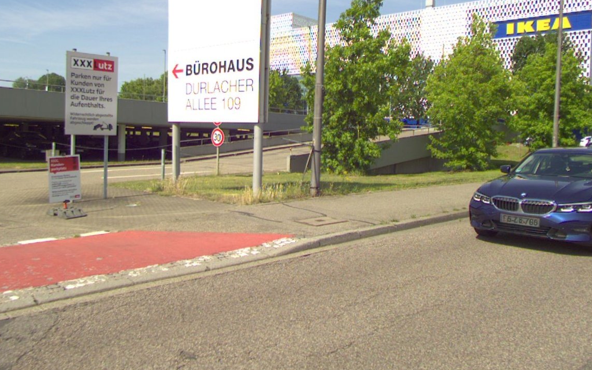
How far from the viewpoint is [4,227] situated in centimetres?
794

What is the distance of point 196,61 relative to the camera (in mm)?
11704

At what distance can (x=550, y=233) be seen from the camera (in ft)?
25.3

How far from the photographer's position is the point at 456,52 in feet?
95.5

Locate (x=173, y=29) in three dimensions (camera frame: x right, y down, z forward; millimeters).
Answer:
(-3000, -3672, 12081)

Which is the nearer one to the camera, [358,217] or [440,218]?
[358,217]

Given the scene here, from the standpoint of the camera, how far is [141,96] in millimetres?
27629

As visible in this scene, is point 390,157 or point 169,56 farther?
point 390,157

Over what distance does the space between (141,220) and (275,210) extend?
2.50 metres

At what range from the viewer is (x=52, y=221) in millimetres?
8500

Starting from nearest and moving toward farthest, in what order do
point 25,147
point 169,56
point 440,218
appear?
point 440,218 → point 169,56 → point 25,147

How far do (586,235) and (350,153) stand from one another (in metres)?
12.5

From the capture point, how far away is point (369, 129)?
771 inches

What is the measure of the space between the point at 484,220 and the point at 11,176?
16.2m

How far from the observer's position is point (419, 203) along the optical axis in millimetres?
11437

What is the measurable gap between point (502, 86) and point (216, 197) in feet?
65.2

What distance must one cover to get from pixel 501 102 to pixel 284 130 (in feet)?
49.5

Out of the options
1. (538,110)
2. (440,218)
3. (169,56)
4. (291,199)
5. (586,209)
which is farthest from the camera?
(538,110)

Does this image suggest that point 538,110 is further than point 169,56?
Yes

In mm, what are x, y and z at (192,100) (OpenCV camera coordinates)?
(-2455, -1922, 11849)

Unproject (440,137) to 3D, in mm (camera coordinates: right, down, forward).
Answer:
(8349, -2701, 31118)

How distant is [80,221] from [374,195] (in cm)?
687

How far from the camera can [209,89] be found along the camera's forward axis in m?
11.5
